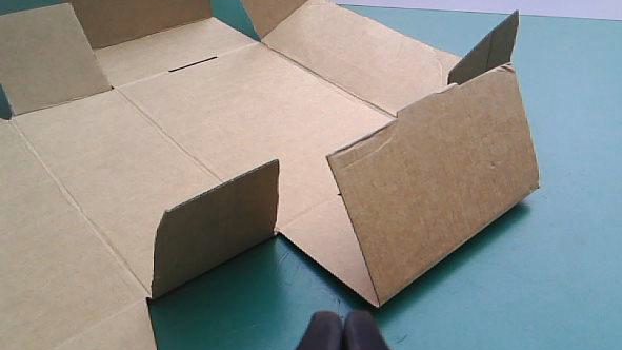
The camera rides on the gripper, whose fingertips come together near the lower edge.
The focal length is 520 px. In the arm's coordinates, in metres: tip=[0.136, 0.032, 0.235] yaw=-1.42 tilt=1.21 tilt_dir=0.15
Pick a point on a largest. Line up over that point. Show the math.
Largest: pixel (442, 185)
Where the gripper would land: below the image
Error right in the image ≈ 0.068 m
Error up in the image ≈ 0.196 m
Image right, in the arm's axes = (cos(yaw), sin(yaw)) = (cos(-1.42), sin(-1.42)) = (0.150, -0.989)
Image up, in the arm's axes = (-sin(yaw), cos(yaw)) = (0.989, 0.150)
Move = error right * image right + error up * image up = 0.068 * (0.150, -0.989) + 0.196 * (0.989, 0.150) = (0.204, -0.038) m
New position = tip + move = (0.136, 0.032) + (0.204, -0.038) = (0.340, -0.006) m
Distance to move = sqrt(0.204^2 + (-0.038)^2) = 0.208 m
Lined up before moving (within 0.02 m)? 0.208 >= 0.02, so no
